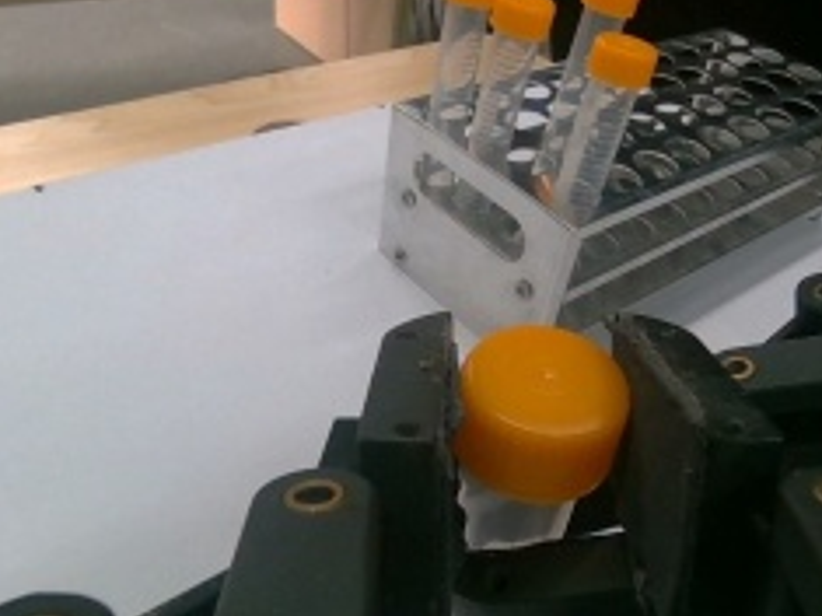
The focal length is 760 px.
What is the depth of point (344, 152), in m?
0.41
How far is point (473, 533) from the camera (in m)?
0.10
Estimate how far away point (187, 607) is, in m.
0.07
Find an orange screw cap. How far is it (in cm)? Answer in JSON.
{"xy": [543, 393], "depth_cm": 9.6}
